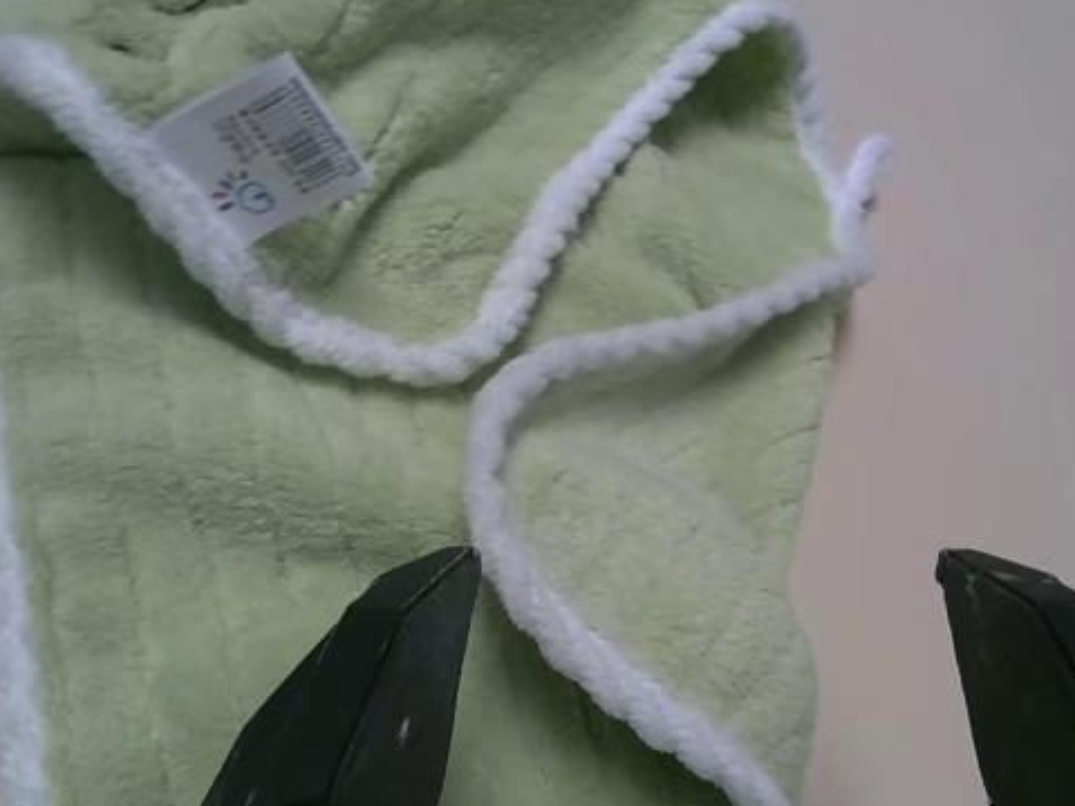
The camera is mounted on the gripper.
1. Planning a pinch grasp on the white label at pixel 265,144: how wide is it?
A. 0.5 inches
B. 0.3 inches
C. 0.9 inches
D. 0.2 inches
C. 0.9 inches
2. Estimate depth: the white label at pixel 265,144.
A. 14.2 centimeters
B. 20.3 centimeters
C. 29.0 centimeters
A. 14.2 centimeters
